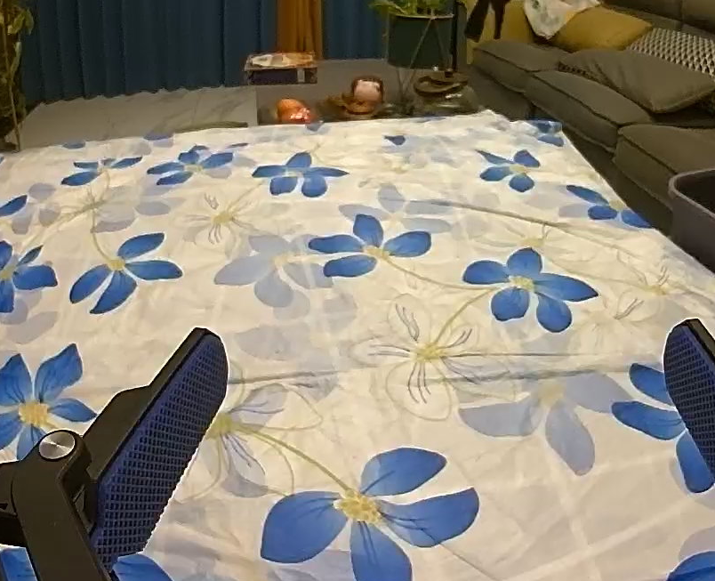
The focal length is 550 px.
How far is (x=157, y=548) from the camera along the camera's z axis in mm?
231

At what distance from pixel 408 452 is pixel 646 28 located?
253.3 centimetres

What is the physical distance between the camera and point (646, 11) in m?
2.180

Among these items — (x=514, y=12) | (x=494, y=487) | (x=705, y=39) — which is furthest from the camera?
(x=514, y=12)

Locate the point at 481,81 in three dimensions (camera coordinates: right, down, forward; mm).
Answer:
(613, -1044, 2527)

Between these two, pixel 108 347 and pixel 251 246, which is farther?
pixel 251 246

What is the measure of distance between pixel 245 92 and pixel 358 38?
2.628 ft

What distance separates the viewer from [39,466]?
0.228 ft

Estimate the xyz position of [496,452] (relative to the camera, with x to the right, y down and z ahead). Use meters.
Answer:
(0.072, 0.090, 0.280)

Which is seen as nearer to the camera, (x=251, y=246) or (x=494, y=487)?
(x=494, y=487)

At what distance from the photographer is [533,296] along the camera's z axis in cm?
39.3

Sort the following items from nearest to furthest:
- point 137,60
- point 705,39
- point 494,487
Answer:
point 494,487
point 705,39
point 137,60

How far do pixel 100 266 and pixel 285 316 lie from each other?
174mm

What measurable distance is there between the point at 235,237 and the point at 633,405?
0.341m

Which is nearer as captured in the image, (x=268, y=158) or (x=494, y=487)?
(x=494, y=487)

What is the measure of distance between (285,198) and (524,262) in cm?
23.6

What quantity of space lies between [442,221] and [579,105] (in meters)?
1.552

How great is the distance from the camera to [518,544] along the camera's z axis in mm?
233

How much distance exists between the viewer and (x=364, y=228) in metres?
0.479

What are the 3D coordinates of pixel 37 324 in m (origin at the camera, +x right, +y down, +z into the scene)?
(-0.240, 0.037, 0.356)

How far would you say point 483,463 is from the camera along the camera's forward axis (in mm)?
275

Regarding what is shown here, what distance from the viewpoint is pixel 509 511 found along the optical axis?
249 millimetres

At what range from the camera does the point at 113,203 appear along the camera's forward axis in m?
0.510
